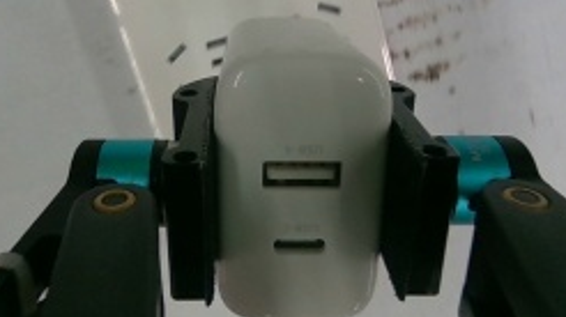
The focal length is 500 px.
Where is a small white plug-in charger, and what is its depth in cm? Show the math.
Position in the image: (302, 99)
Opposite edges: (219, 169), (383, 169)
Apparent size = 383 − 219 = 164 px
Actual size ≈ 2.8 cm
Depth = focal length × actual size ÷ apparent size = 500 × 2.8 ÷ 164 = 8.5 cm
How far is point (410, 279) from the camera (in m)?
0.081
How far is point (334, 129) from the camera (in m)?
0.083
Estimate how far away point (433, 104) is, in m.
0.203
